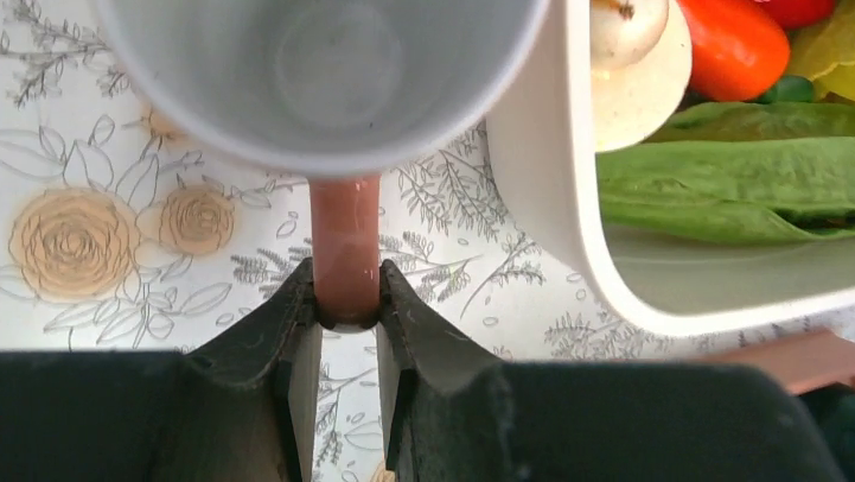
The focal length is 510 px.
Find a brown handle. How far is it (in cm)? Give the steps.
Pixel: (344, 200)
Edge pixels: (313, 252), (378, 252)
Size in the image = 378 - 313 = 65 px
Actual size ≈ 1.5 cm
Depth = focal length · actual size / size in the image = 510 · 1.5 / 65 = 11.8 cm
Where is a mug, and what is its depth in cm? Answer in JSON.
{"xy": [320, 33], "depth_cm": 14.2}
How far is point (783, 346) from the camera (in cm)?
34.0
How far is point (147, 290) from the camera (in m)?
0.18
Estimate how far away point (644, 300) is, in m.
0.18
